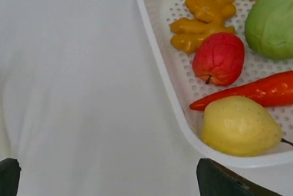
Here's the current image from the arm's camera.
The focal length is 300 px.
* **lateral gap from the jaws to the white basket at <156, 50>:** 56mm to the right
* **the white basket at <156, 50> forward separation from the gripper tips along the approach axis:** 230mm
